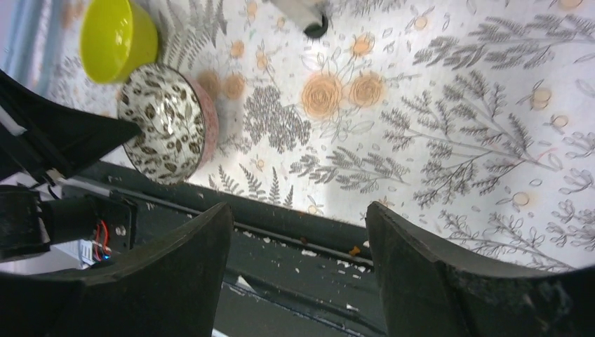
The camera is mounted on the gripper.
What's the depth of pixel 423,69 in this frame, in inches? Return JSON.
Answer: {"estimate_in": 9.2}
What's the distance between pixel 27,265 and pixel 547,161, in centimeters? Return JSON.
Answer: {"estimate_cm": 83.3}
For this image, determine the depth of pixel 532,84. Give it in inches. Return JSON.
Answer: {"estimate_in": 7.9}
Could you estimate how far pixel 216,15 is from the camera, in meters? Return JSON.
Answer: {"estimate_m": 0.338}
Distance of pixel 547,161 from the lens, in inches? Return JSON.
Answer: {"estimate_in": 7.7}
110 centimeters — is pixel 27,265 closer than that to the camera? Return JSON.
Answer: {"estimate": true}
